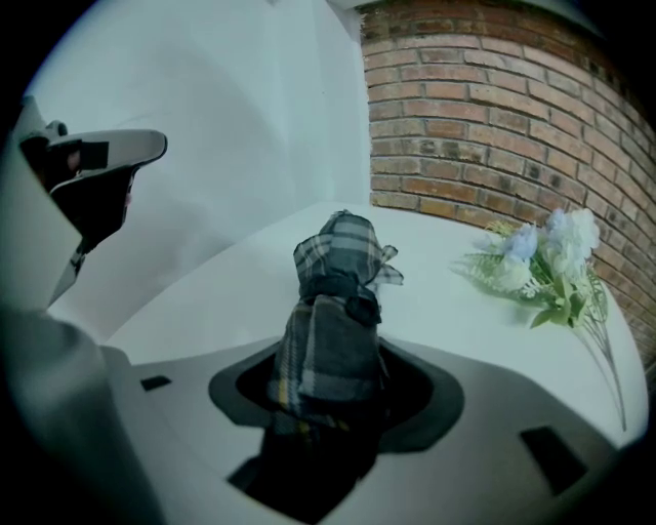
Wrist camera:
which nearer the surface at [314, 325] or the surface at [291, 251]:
surface at [314, 325]
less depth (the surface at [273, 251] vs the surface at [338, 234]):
surface at [338, 234]
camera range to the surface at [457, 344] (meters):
0.097
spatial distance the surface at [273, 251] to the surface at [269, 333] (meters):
0.139
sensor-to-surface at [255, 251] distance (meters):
0.239
